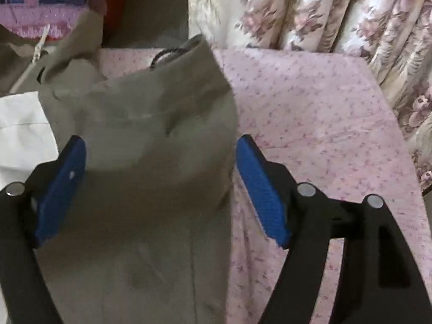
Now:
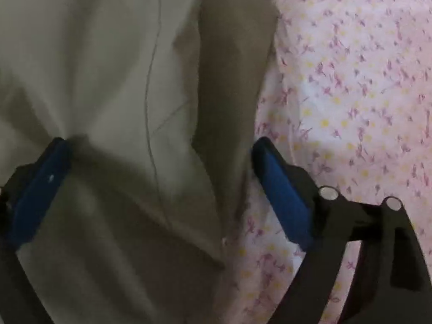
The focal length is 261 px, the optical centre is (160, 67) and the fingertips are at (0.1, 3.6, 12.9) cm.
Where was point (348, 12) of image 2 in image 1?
[290, 156]
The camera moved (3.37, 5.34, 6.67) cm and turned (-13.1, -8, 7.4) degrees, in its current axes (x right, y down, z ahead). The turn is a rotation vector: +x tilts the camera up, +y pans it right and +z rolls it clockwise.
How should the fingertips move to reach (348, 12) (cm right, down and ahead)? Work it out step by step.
Same point in image 1: (290, 156)
Lens distortion: too large to triangulate
Depth ~ 13.5 cm
Right of the camera ~ 12.3 cm
Down from the camera ~ -3.6 cm
From the fingertips = (right, down, depth) - fingertips = (12.3, -3.6, 13.5) - (0.1, 3.6, 12.9) = (12.2, -7.2, 0.6) cm
Between the fingers? no
